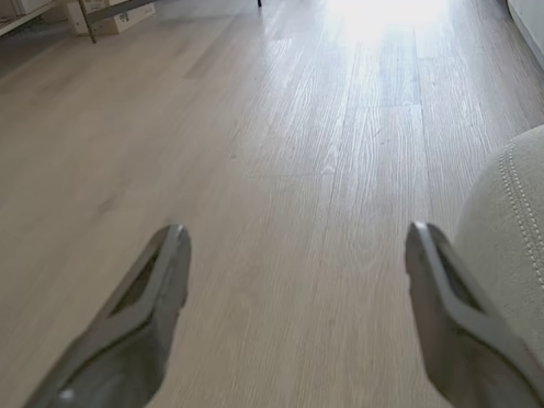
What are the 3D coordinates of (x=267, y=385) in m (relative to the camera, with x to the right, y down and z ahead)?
(-0.006, 0.232, 0.728)

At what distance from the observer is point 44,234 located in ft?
3.732

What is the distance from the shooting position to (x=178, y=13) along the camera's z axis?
2529 millimetres

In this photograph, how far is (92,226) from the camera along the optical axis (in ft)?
3.695

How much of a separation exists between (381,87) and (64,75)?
1227 mm

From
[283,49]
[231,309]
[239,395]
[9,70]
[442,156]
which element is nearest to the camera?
[239,395]

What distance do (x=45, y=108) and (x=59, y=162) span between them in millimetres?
461

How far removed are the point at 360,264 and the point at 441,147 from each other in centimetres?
39.1

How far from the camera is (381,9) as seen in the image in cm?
203.1

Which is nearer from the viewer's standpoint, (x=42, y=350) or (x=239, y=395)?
(x=239, y=395)

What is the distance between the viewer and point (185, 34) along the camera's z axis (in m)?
2.202

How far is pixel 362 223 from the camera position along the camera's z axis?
3.172 ft

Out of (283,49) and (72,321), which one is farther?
(283,49)

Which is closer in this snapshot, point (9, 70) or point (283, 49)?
point (283, 49)

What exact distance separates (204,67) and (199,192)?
31.24 inches

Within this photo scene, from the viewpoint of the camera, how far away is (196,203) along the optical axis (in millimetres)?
1125

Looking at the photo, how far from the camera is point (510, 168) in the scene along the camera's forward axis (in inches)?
17.42

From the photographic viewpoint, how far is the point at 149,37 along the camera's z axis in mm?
2261

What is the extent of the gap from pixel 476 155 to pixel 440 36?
756mm

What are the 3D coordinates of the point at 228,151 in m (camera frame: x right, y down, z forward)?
(-0.102, -0.122, 1.287)

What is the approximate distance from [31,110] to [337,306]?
137.0 centimetres

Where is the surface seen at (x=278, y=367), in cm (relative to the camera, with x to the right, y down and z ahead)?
(0.8, 21.5, 74.6)

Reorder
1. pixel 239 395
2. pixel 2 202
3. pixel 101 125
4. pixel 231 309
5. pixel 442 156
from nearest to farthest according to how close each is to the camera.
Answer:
pixel 239 395
pixel 231 309
pixel 442 156
pixel 2 202
pixel 101 125
